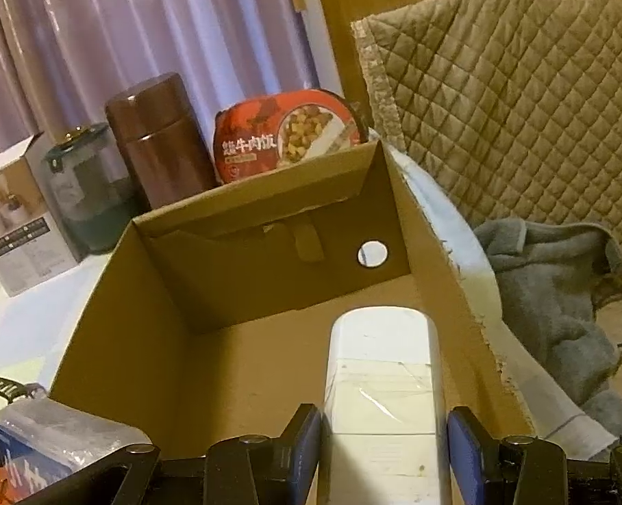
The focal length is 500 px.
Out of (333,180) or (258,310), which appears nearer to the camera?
(333,180)

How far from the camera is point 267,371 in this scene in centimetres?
40.3

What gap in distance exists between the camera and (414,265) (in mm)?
400

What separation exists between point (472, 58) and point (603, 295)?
44.7cm

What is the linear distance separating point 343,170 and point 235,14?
48.07 inches

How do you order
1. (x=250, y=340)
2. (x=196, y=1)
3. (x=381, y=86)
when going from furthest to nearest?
(x=196, y=1) → (x=381, y=86) → (x=250, y=340)

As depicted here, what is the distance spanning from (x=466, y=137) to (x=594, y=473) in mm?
651

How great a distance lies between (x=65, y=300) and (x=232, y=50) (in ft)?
3.403

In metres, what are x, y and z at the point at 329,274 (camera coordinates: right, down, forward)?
(0.016, 0.018, 0.441)

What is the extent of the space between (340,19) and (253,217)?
395mm

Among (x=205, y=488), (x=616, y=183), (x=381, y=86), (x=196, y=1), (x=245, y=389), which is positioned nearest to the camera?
(x=205, y=488)

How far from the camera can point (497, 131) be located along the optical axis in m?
0.678

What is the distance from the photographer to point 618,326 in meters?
0.706

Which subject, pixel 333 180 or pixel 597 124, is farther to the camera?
pixel 597 124

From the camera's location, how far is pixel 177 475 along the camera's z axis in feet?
0.280

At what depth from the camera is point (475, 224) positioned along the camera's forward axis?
2.382 feet

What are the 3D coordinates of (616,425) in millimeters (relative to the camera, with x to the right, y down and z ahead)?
(383, 216, 541)

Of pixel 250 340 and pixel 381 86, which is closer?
pixel 250 340

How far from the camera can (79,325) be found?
0.294 meters

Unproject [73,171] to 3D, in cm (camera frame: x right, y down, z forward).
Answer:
(-32.3, -11.3, 64.0)

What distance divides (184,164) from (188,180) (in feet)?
0.073

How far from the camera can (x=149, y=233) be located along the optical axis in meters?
0.411

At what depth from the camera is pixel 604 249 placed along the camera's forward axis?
723 mm
